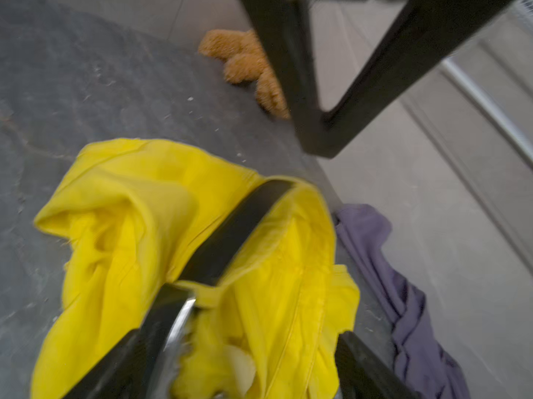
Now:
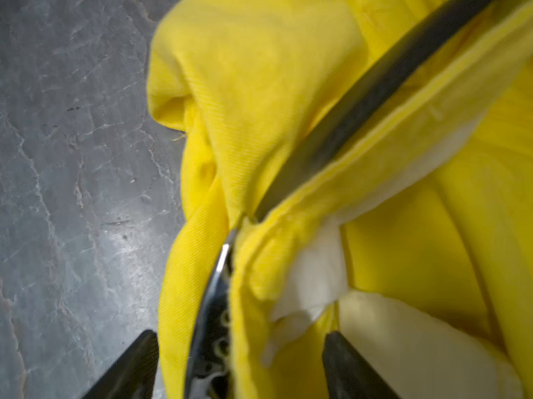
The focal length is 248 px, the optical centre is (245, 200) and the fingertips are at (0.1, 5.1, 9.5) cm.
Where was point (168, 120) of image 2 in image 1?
[52, 227]
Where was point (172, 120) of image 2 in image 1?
[56, 227]
